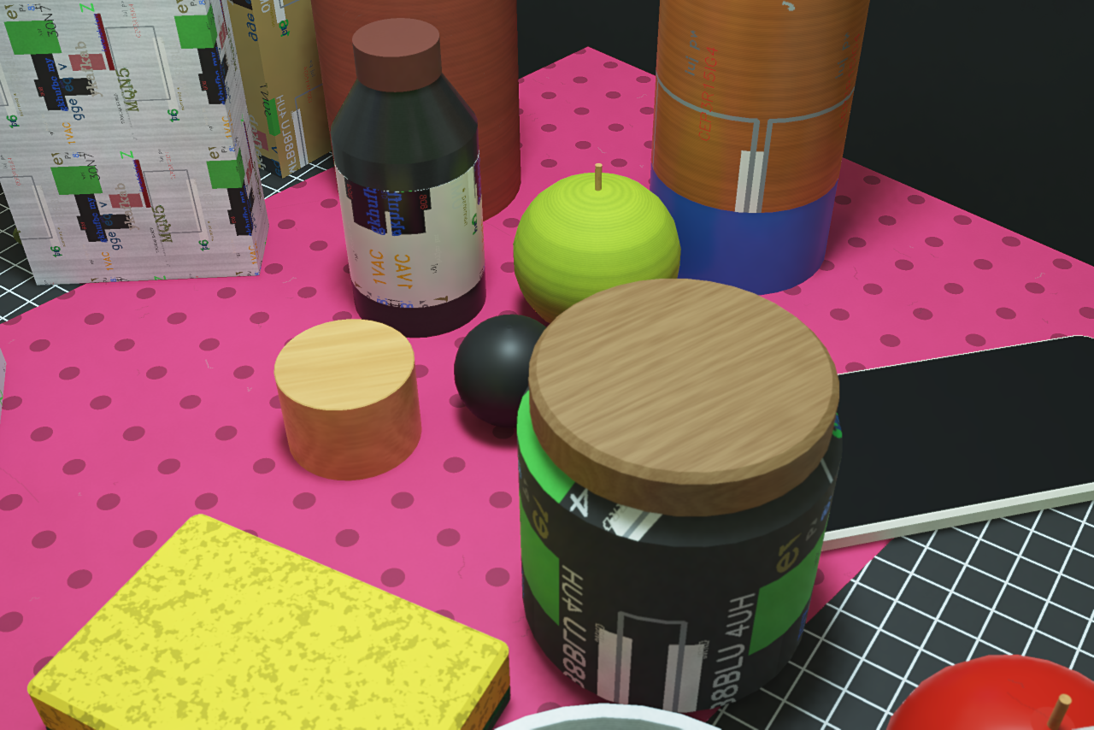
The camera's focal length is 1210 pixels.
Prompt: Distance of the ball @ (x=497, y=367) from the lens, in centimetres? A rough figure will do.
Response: 40 centimeters or so.

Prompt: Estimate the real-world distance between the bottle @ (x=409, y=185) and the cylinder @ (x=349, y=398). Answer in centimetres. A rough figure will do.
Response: About 8 centimeters apart.

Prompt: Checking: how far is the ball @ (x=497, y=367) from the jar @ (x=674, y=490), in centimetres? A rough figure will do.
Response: My estimate is 13 centimeters.

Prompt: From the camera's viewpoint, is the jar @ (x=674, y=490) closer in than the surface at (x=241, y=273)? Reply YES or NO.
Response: YES.

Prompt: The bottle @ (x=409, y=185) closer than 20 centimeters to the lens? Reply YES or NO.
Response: NO.

